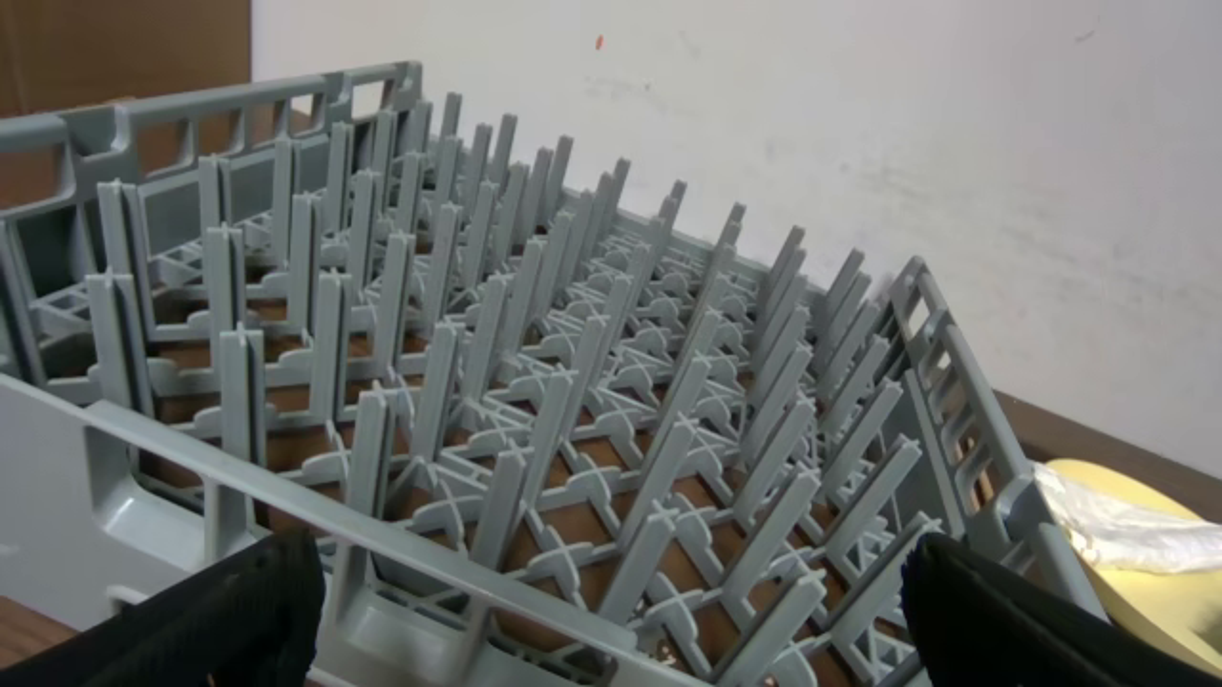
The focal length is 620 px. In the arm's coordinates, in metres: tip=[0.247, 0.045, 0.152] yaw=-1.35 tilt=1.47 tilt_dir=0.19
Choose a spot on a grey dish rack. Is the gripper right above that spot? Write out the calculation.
Grey dish rack: at (617, 447)
Spot straight below the gripper: below the image
Error right in the image ≈ 0.049 m
Error up in the image ≈ 0.206 m
Image right, in the arm's axes = (cos(yaw), sin(yaw)) = (cos(-1.35), sin(-1.35)) = (0.219, -0.976)
Image up, in the arm's axes = (-sin(yaw), cos(yaw)) = (0.976, 0.219)
Move = error right · image right + error up · image up = 0.049 · (0.219, -0.976) + 0.206 · (0.976, 0.219) = (0.212, -0.003) m
New position = tip + move = (0.247, 0.045) + (0.212, -0.003) = (0.459, 0.042) m
Length of the move = √(0.212² + (-0.003)²) = 0.212 m
Lined up (within 0.02 m)? 0.212 ≥ 0.02, so no
